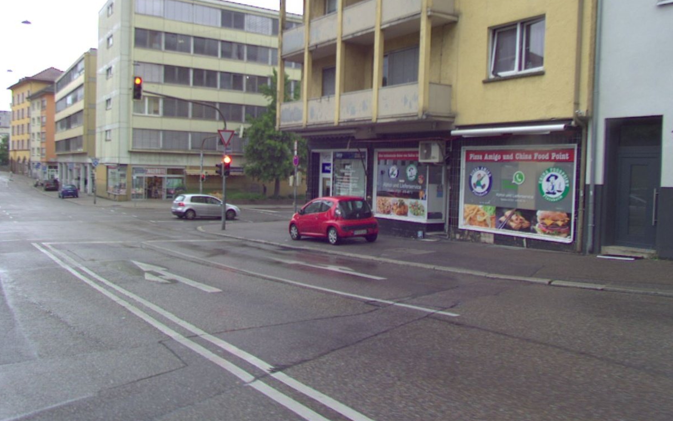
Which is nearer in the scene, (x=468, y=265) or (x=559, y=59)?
(x=468, y=265)

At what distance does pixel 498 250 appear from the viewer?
593 inches

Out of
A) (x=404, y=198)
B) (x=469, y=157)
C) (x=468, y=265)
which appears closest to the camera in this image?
(x=468, y=265)

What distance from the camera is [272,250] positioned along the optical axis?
17.3 meters

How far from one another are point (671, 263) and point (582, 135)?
3.55 m

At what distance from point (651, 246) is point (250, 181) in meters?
46.4

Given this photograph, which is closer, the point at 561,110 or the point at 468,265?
the point at 468,265

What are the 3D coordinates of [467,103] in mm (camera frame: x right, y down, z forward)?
(3759, -3015, 16232)

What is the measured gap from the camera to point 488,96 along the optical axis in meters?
15.7

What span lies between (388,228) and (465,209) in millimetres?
3400

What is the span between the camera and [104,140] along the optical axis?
177 ft

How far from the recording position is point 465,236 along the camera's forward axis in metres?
17.0

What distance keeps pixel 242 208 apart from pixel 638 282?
40042 millimetres

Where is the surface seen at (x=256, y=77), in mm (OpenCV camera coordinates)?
(-8153, -13182, 55358)

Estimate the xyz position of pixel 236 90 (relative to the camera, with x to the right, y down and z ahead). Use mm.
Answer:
(-10045, -11681, 54423)

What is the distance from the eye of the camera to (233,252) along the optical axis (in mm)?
15838

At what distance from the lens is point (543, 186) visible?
49.0 ft

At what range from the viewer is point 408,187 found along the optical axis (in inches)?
747

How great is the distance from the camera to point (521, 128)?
1460 cm

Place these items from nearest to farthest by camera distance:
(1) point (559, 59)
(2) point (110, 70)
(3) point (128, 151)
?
(1) point (559, 59) → (3) point (128, 151) → (2) point (110, 70)

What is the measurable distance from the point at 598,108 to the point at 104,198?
5040 cm

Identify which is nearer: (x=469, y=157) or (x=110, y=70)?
(x=469, y=157)

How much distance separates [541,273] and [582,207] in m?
3.32
